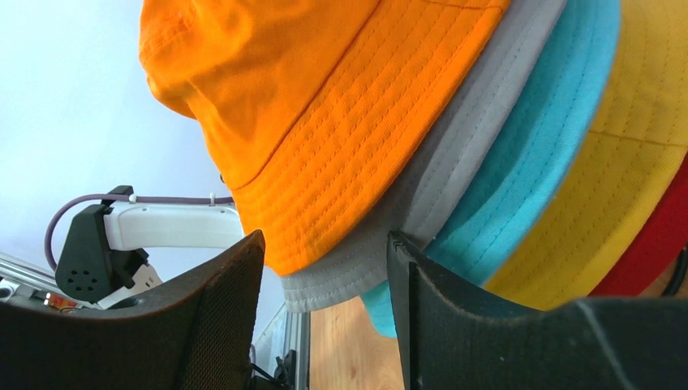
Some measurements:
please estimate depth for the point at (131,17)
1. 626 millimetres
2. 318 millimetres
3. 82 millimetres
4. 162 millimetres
1.

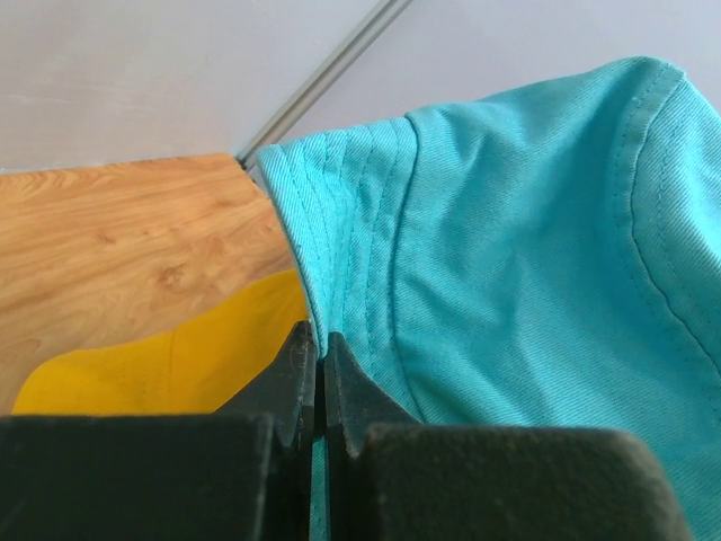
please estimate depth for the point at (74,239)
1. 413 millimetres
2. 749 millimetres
1.

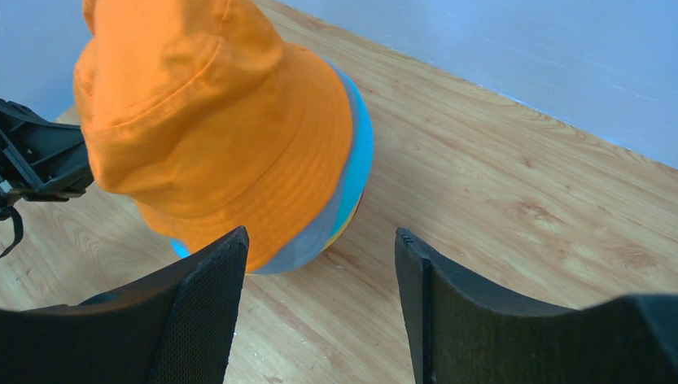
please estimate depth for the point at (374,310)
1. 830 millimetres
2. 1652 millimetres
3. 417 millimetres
3.

